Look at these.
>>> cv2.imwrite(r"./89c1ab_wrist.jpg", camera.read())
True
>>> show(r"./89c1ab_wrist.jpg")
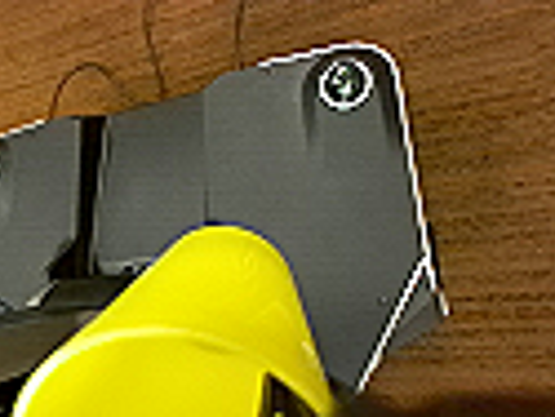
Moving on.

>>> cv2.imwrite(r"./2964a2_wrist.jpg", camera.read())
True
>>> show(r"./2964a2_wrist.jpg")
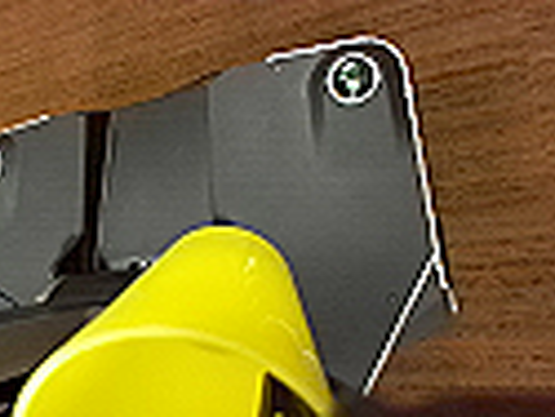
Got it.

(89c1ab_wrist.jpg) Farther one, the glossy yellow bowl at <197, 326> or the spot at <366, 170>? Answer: The spot at <366, 170>.
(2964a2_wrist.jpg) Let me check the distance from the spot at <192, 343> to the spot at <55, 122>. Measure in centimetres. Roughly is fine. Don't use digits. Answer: Fifty-eight centimetres.
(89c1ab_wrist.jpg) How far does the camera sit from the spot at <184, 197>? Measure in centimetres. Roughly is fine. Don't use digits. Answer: Fifty-two centimetres.
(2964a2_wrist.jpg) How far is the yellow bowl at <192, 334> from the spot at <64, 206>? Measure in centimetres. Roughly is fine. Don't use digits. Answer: Fifty-two centimetres.
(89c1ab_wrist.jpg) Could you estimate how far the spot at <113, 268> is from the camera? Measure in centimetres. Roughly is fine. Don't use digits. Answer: Fifty-three centimetres.
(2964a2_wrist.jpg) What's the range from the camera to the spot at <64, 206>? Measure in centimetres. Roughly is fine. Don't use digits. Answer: Fifty-four centimetres.
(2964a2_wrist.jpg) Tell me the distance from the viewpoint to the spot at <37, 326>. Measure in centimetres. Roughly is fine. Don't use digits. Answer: Twenty-five centimetres.
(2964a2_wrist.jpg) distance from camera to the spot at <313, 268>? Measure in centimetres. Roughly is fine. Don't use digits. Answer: Forty-three centimetres.
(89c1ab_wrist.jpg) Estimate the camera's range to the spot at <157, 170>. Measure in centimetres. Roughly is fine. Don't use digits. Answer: Fifty-five centimetres.
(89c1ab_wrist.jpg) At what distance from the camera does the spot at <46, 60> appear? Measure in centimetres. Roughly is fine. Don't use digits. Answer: Eighty-one centimetres.
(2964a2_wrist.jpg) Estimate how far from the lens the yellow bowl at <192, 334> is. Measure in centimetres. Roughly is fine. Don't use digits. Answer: Ten centimetres.
